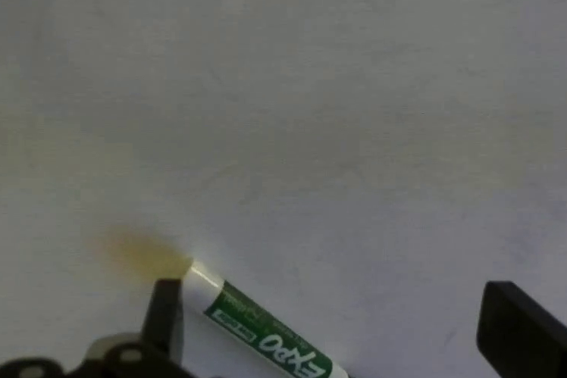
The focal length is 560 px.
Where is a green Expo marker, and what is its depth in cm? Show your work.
Location: (211, 297)
Edges: (273, 363), (294, 332)
Apparent size = √((294 - 273)² + (363 - 332)²) = 37 px
Real size ≈ 1.6 cm
Depth = focal length × real size / apparent size = 560 × 1.6 / 37 = 24.2 cm
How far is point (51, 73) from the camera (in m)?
0.22
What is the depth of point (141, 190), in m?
0.23
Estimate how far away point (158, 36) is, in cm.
21.8
